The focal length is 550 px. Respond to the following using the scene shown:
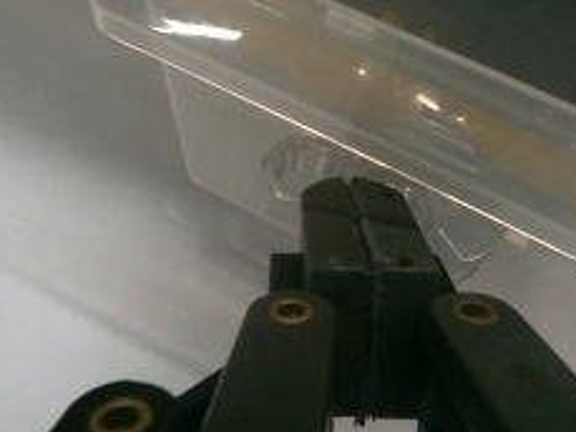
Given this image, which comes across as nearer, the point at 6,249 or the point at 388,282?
the point at 388,282

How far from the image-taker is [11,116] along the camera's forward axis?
18.7 centimetres

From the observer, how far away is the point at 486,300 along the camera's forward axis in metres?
0.076

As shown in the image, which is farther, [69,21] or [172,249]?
[69,21]

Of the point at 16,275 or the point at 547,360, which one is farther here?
the point at 16,275

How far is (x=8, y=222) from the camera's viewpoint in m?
0.169

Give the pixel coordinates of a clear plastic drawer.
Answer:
(471, 61)

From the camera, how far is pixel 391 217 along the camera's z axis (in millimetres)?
94

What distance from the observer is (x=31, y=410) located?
14.4 cm

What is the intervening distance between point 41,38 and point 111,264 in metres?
0.099

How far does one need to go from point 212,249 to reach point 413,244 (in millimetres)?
92

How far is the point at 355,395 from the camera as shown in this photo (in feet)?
0.269

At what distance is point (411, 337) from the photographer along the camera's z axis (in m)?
0.081

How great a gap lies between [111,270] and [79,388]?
34 millimetres

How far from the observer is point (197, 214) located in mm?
173

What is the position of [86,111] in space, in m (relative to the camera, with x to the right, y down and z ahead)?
(-0.069, -0.036, 0.189)

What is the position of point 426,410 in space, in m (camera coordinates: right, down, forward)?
(0.020, 0.028, 0.079)
